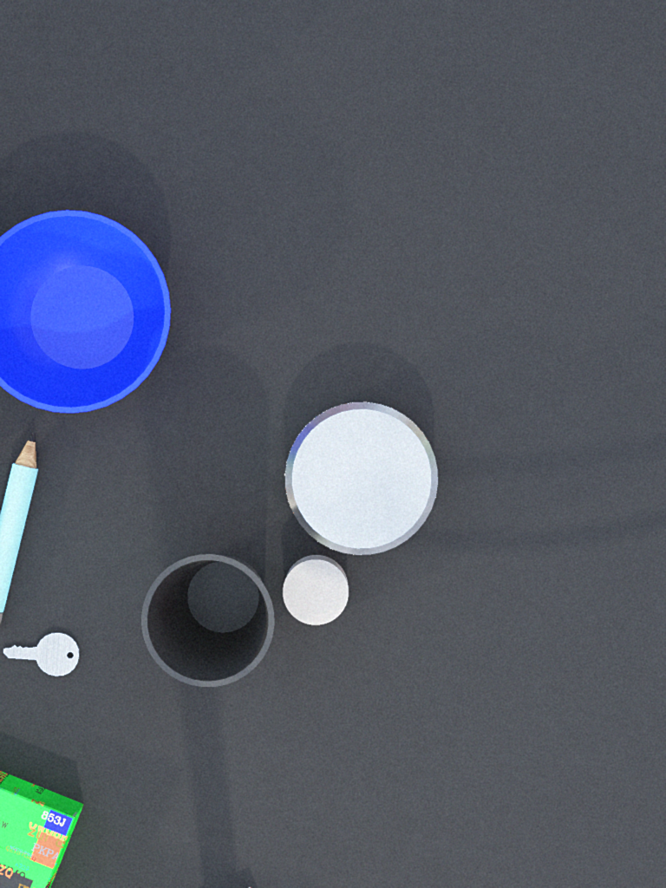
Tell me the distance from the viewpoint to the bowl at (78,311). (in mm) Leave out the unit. 770
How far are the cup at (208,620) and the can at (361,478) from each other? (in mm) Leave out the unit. 125
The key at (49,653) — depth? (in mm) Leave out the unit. 773
